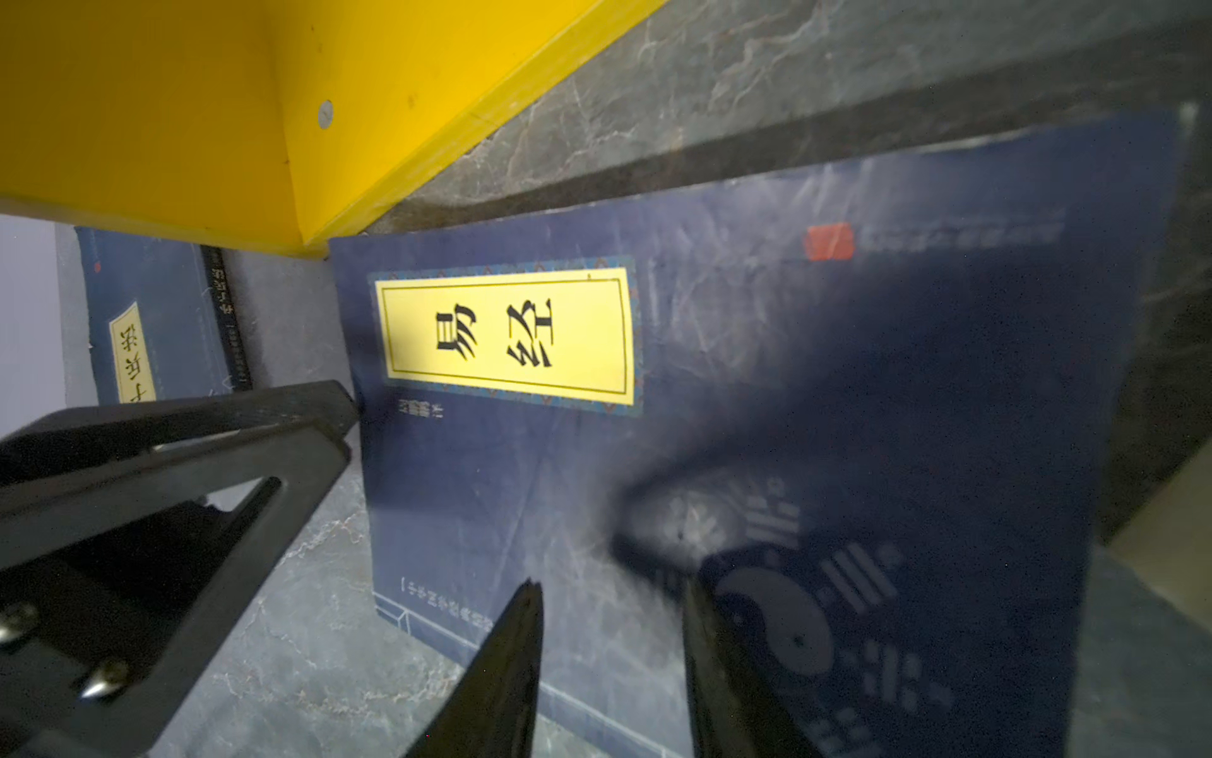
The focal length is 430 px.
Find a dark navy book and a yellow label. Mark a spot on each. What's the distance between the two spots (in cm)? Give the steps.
Dark navy book: at (780, 385), depth ~ 7.8 cm
Yellow label: at (532, 333), depth ~ 10.6 cm
Difference in the image plane ~ 5.2 cm
Depth difference = 10.6 - 7.8 = 2.8 cm
Straight-line distance = sqrt(difference in the image plane**2 + depth difference**2) = sqrt(5.2**2 + 2.8**2) = 5.9 cm
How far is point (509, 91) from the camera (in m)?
0.120
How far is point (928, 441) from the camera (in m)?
0.068
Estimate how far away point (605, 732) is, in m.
0.110
